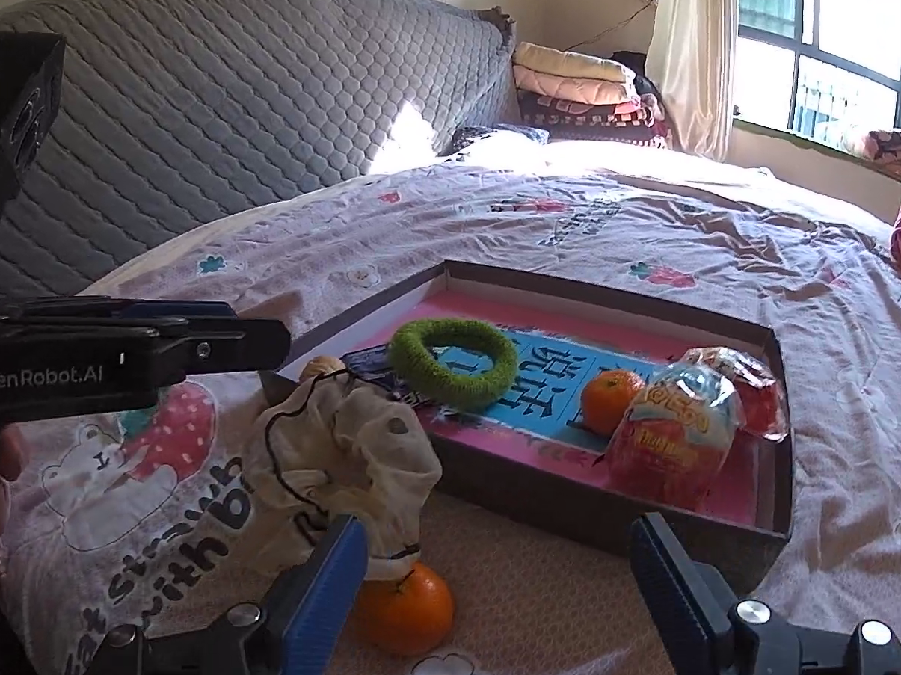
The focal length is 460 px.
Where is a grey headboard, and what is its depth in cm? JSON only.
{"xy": [213, 95], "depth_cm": 57.3}
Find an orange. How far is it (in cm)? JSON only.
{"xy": [404, 617], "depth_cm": 15.3}
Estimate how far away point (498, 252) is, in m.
0.51
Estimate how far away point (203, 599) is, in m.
0.16
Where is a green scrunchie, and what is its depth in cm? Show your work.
Pixel: (466, 392)
Endpoints: (393, 337), (514, 381)
Apparent span = √((514 − 393)² + (381 − 337)²) = 129 px
True span ≈ 7.5 cm
Distance from the camera = focal length × true span / apparent span = 460 × 7.5 / 129 = 26.7 cm
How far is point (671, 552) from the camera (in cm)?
9.1
